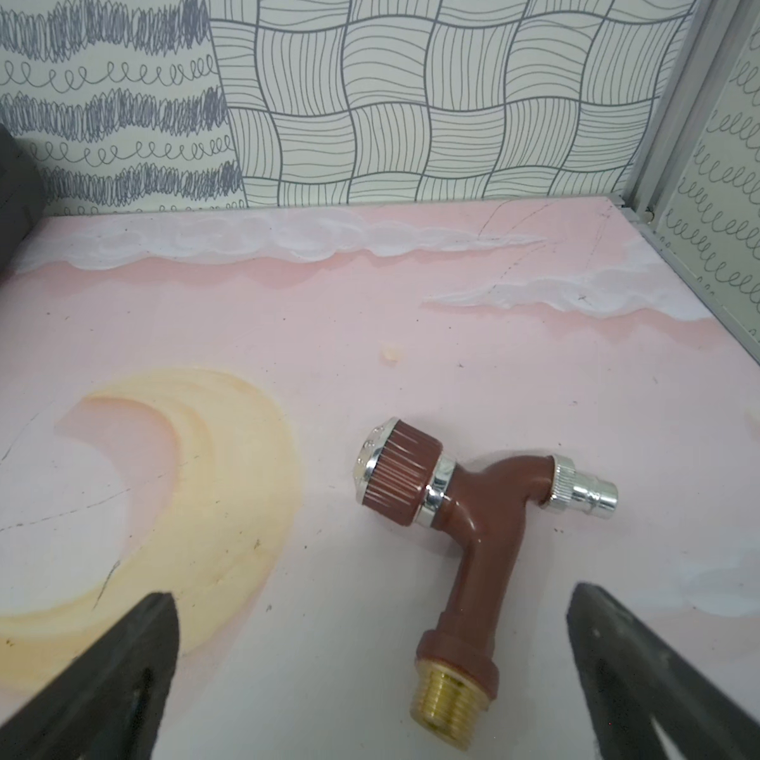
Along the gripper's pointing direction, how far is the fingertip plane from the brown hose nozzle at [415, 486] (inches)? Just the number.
2.7
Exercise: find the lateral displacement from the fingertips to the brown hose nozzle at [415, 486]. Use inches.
right: 0.7
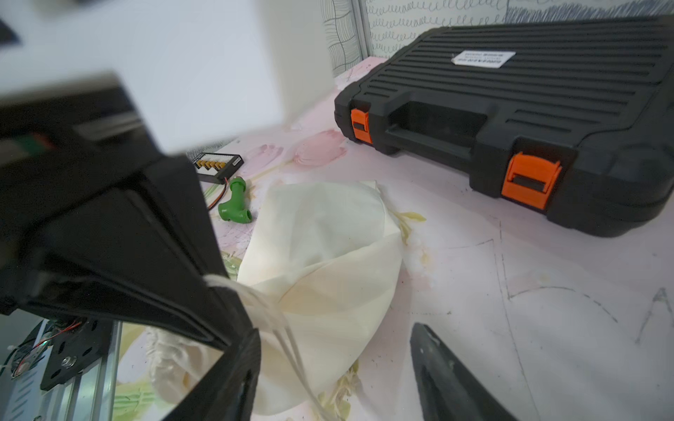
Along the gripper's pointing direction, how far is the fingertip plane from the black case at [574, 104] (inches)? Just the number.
6.7
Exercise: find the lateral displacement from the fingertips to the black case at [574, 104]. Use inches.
right: 8.6
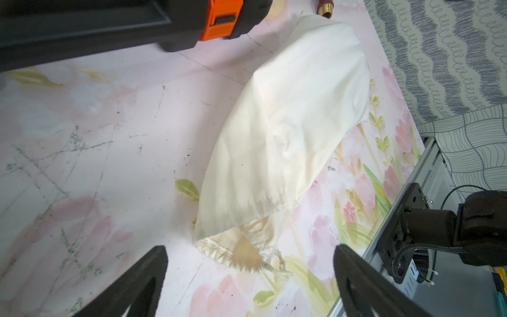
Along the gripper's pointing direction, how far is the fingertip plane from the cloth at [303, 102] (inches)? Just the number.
5.2
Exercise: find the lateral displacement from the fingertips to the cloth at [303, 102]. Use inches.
right: 2.3
